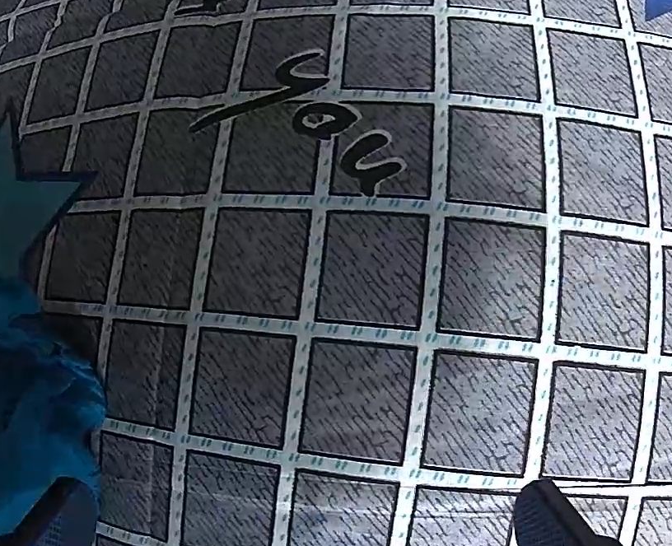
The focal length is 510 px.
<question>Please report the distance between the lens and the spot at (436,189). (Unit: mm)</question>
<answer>180</answer>
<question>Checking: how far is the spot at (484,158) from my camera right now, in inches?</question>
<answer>7.1</answer>
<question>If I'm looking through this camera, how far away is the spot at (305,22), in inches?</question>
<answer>8.1</answer>
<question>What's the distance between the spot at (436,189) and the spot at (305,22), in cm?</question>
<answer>9.7</answer>
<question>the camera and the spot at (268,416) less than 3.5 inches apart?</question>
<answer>no</answer>
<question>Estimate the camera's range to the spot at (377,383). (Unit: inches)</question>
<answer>6.7</answer>
